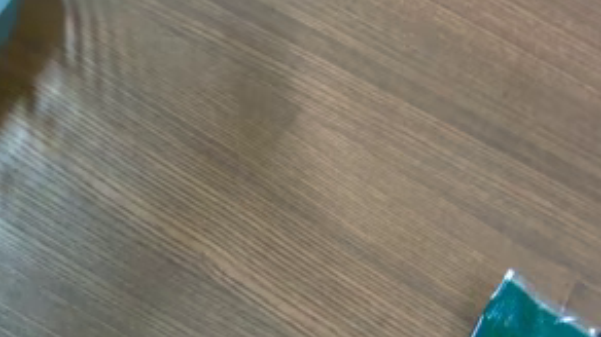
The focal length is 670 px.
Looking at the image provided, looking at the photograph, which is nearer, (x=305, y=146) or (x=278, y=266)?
(x=278, y=266)

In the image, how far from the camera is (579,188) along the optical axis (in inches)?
14.92

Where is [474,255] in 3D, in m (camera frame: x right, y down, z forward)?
(0.086, 0.044, 0.349)

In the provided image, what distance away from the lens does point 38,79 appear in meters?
0.322

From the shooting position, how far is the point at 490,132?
14.88 inches

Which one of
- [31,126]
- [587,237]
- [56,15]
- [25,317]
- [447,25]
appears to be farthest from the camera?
[447,25]

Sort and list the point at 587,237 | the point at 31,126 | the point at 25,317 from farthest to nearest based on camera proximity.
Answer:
the point at 587,237
the point at 31,126
the point at 25,317

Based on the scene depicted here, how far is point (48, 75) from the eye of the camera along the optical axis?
0.324 metres

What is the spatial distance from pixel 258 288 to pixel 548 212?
162 mm

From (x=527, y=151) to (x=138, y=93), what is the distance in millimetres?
210

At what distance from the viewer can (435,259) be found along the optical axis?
13.48 inches

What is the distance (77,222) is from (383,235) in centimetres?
15.0

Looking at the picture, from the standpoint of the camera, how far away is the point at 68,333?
11.17 inches

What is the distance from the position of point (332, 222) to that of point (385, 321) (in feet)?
0.176

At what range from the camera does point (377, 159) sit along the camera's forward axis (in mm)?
354

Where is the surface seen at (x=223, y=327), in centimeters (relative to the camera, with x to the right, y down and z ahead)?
(-3.6, 7.3, 30.3)

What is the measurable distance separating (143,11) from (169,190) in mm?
101

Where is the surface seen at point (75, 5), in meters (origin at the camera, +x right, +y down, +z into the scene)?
(-0.118, -0.086, 0.341)

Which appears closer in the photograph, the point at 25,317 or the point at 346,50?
the point at 25,317

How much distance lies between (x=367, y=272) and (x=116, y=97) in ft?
0.496

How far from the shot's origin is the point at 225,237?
0.318m

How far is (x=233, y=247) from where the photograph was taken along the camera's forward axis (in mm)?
317

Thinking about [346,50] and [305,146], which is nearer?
[305,146]
